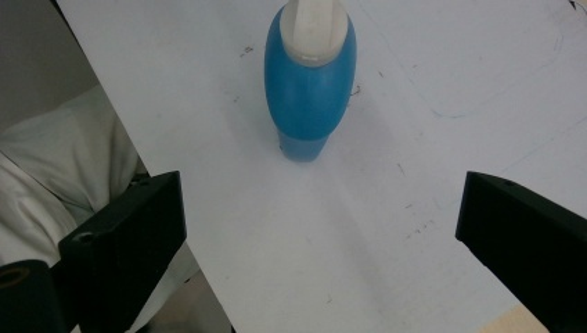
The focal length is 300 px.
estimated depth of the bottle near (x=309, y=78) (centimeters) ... 15.7
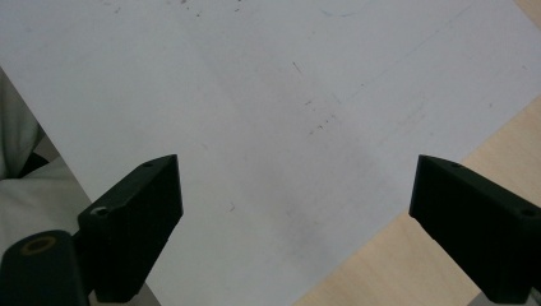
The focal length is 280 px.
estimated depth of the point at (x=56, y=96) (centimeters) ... 26.7
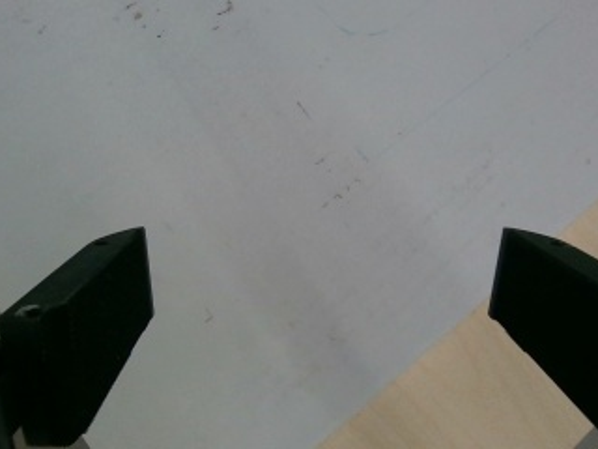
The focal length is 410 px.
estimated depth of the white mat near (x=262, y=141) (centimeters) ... 28.4
